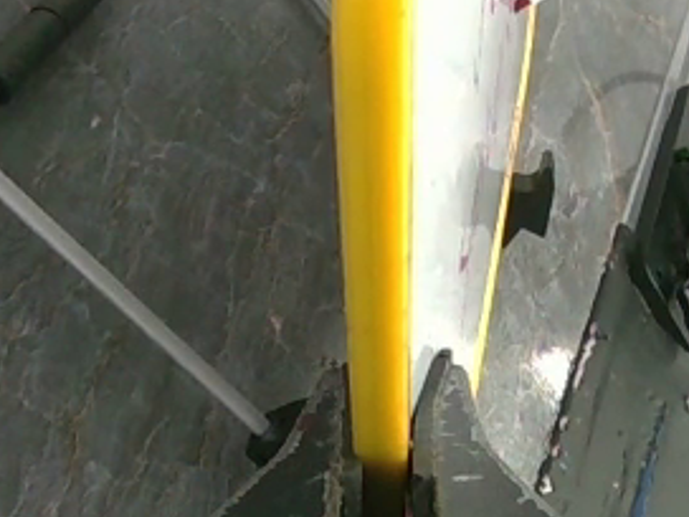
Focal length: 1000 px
Operator: What depth does the camera see the point at (571,409) at?
Robot: 15.6 inches
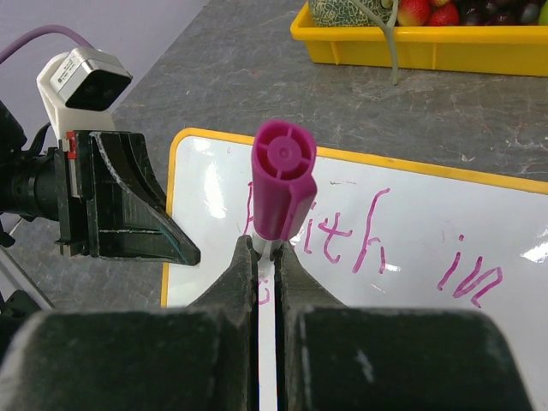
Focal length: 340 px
Operator: What depth does the camera see the point at (425,145) at?
Robot: 14.1 inches
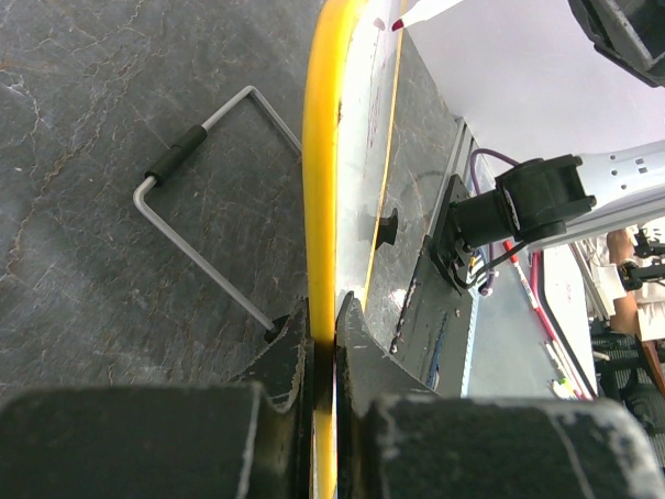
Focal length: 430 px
Operator: What depth does the camera see the point at (144,285) at?
Robot: 8.2 inches
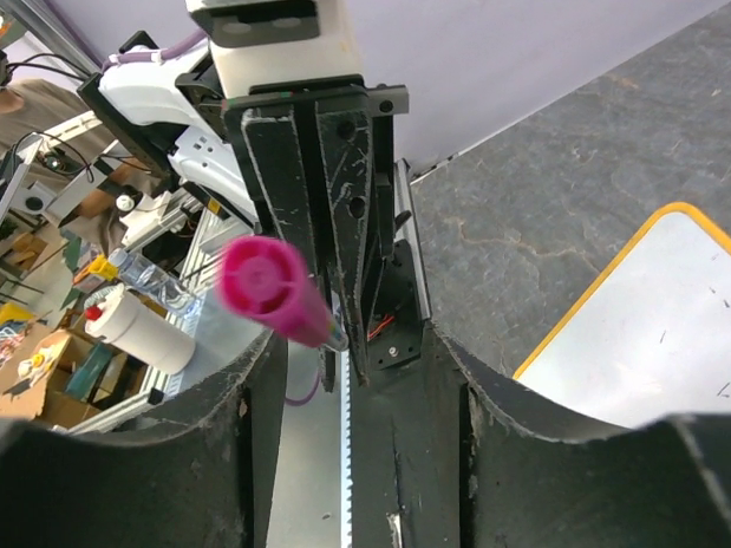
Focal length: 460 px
Operator: What depth does the camera see the point at (565,211) at?
Robot: 20.8 inches
